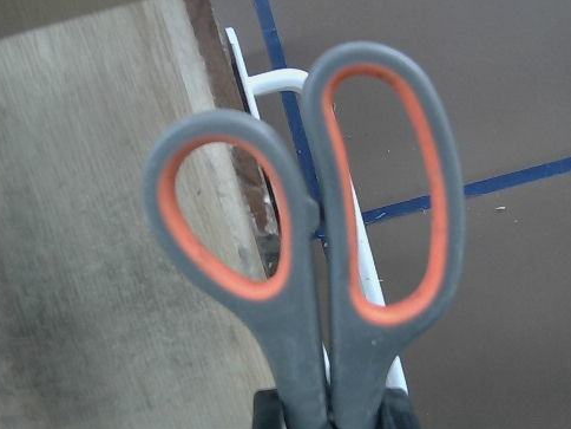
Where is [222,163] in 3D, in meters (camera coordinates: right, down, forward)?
(-0.025, -0.020, 0.217)

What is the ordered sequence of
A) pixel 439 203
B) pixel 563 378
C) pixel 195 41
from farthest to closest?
pixel 563 378 → pixel 195 41 → pixel 439 203

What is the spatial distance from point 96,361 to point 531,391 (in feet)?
1.021

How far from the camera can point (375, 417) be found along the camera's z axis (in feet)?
0.497

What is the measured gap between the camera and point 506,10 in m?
0.371

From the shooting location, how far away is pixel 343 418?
0.149m

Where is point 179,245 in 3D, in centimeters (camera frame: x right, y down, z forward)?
(-2.8, 0.8, 14.4)

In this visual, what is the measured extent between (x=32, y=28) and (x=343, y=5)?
0.204 metres

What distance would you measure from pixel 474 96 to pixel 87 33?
0.833 ft

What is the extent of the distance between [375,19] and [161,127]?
19.1cm

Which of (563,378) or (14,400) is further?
(563,378)

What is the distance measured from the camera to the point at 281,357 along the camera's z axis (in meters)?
0.147

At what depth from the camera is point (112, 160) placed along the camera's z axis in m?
0.250

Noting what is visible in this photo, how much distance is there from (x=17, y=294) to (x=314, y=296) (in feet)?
0.564

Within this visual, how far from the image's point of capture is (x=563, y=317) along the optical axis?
0.393 meters

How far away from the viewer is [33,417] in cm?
25.9

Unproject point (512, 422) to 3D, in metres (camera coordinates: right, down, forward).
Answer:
(0.168, 0.154, 0.401)

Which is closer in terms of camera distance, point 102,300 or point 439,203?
point 439,203

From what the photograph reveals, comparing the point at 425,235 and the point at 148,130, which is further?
the point at 425,235

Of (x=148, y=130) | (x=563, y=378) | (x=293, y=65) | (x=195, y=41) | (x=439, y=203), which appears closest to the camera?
(x=439, y=203)

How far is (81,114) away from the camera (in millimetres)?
247

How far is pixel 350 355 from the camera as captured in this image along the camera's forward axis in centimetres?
14.5

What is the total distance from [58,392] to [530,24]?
1.197 feet
